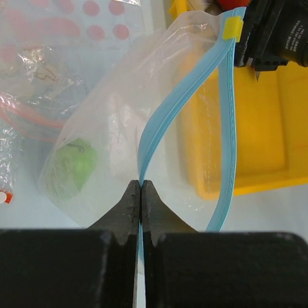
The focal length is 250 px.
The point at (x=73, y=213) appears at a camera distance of 36.3cm.
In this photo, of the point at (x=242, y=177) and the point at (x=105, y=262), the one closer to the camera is the point at (x=105, y=262).
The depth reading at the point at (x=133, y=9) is 40.9cm.
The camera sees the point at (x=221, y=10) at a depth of 42.0cm.
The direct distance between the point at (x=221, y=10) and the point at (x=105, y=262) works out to 47.8cm.
